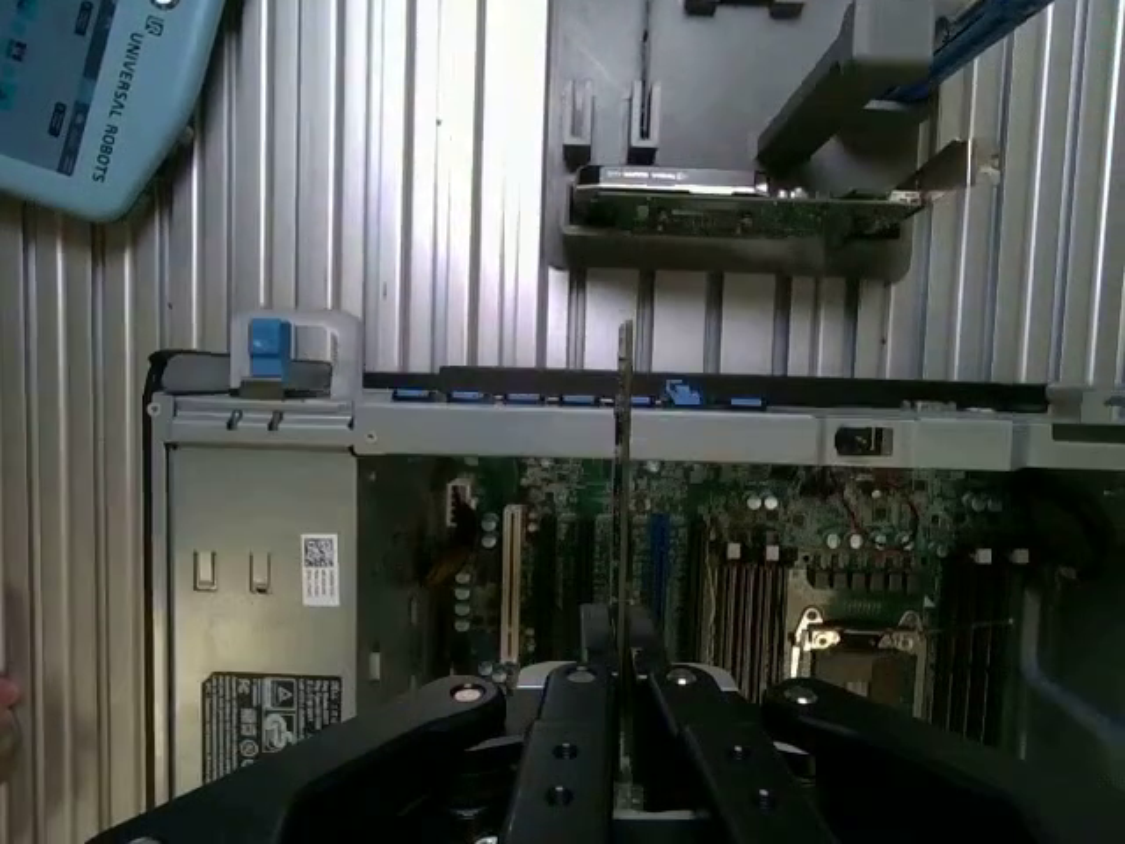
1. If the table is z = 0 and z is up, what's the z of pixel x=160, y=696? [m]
around 0.167 m
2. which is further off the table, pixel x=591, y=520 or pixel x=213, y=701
pixel x=213, y=701
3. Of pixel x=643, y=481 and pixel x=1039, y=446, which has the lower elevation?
pixel x=643, y=481
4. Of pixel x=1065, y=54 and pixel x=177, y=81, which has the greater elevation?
pixel x=177, y=81
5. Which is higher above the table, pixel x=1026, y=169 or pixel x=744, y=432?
pixel x=744, y=432
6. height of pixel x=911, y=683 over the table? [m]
around 0.023 m
